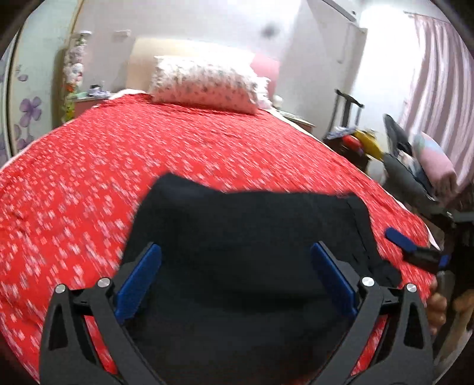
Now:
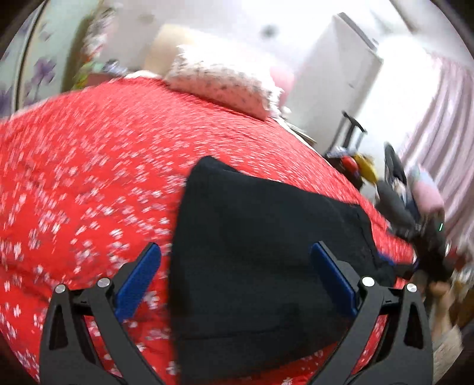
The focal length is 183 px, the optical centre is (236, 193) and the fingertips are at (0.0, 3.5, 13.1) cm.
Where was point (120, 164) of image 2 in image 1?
[90, 197]
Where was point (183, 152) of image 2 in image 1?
[154, 171]
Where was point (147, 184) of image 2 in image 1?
[114, 215]
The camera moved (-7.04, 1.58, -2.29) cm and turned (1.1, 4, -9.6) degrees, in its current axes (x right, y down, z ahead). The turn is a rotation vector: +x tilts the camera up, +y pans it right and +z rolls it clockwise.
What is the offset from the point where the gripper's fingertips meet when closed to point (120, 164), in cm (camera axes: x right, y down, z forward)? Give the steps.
Same point in image 1: (90, 197)
Lens distortion: too large to triangulate
Estimated depth ~ 23.2 cm
Right of the camera ~ -17.4 cm
Down from the camera ~ -4.5 cm
Offset = (right, down, depth) - fingertips = (-17.4, -4.5, 23.2) - (0.0, 3.5, 13.1) = (-17.4, -8.0, 10.1) cm
Would the fingertips close on that exact spot? no
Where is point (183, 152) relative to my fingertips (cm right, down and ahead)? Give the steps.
Same point in image 1: (154, 171)
Lens distortion: too large to triangulate
Estimated depth ~ 34.2 cm
Right of the camera ~ -10.3 cm
Down from the camera ~ -8.1 cm
Offset = (right, down, depth) - fingertips = (-10.3, -8.1, 34.2) - (0.0, 3.5, 13.1) = (-10.3, -11.6, 21.1) cm
Would the fingertips close on that exact spot? no
